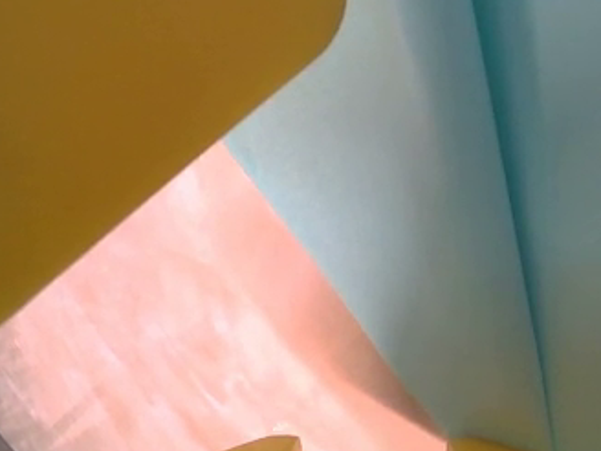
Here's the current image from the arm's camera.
- Estimate the camera's range to point 497,387. (in millimetres)
- Approx. 82 millimeters
- Is the camera more than 98 millimeters away from point 449,136?
- No
- what is distance of point 404,219 to the camera
(in millimetres)
- Approx. 83 millimeters
- What is the true 3D distance from point 26,312 to point 404,219? (in millimetres)
- Approx. 177 millimeters
- In three-dimensional space, how far apart are point 442,384 and point 512,94? (in millimetres)
- Approx. 40 millimeters
- From the camera, how far is point 26,312? (in millimetres)
- Approx. 231 millimeters
- what depth is point 512,94 at
(in millimetres)
- Approx. 65 millimeters
